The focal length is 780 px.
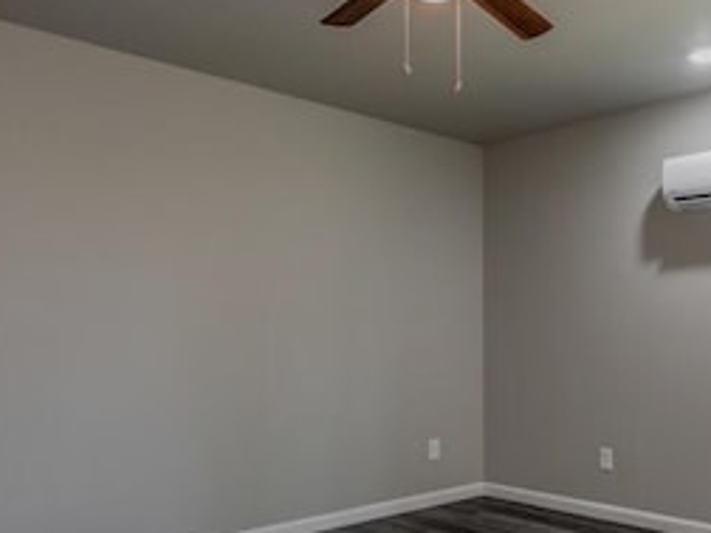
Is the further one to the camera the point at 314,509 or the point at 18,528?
the point at 314,509

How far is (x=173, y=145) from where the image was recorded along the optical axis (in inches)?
164

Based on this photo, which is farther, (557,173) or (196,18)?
(557,173)

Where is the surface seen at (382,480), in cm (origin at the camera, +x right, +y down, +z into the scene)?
(19, 131, 471)

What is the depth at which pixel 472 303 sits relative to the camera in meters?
5.25

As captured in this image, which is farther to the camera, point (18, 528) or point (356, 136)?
point (356, 136)

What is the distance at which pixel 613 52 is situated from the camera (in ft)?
11.7

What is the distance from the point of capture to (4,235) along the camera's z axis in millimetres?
3678

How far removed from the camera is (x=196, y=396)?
13.4 feet

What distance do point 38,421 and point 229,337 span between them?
0.96 metres

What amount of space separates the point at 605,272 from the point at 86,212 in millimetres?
2743

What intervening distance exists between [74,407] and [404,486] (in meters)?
1.99

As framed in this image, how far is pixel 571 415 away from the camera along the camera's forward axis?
15.1 feet

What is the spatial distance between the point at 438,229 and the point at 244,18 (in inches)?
81.2

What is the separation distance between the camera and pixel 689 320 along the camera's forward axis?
3.98 m

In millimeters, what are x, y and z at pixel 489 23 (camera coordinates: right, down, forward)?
(589, -1011, 3342)

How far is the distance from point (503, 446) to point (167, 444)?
2.20m

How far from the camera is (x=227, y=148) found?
4312 millimetres

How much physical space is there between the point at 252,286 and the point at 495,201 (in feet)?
6.05

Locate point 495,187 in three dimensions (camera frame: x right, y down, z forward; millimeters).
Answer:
(978, -526, 5284)

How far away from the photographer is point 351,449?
15.1ft
